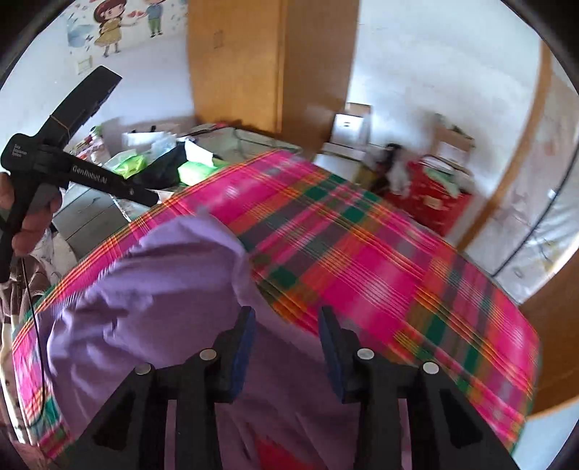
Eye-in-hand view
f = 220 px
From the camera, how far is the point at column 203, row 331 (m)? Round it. 0.20 m
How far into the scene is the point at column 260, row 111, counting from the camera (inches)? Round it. 32 in
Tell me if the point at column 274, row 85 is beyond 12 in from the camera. yes
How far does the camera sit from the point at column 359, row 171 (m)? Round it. 1.03 m
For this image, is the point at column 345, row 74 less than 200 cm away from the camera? yes
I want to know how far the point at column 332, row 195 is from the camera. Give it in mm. 372 mm
